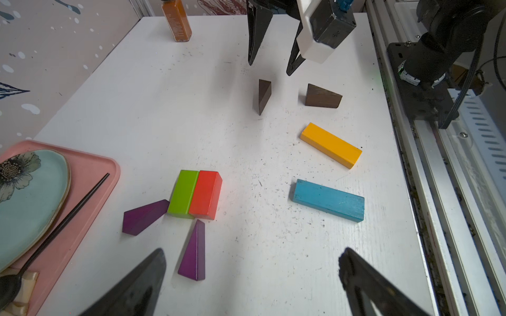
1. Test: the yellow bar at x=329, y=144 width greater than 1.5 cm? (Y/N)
Y.
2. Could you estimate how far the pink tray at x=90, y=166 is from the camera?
32.3 cm from the camera.
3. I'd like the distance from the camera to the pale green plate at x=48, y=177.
I'd estimate 30.9 cm.
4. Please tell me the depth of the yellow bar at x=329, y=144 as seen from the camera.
I'd estimate 28.1 cm.
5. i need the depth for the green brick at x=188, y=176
Estimated at 26.3 cm.
